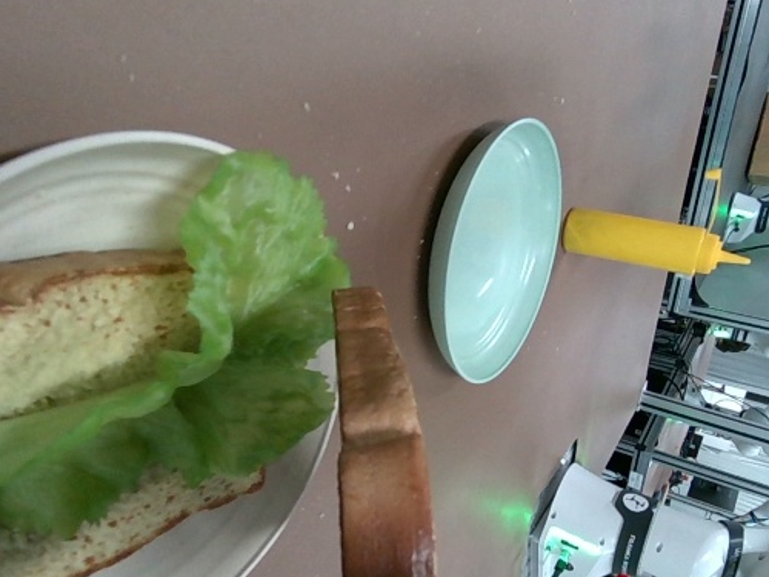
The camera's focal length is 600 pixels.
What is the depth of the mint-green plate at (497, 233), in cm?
43.2
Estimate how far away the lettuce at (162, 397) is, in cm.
21.2
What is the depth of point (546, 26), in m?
0.463
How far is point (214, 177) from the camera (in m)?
0.204
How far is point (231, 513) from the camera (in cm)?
27.6
